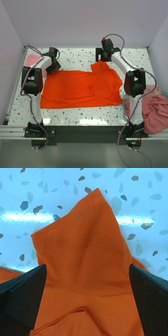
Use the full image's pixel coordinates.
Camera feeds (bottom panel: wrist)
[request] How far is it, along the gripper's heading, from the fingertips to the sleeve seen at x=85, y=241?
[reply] Approx. 7.6 centimetres
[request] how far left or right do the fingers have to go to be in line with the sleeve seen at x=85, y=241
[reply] Left 0.3 centimetres
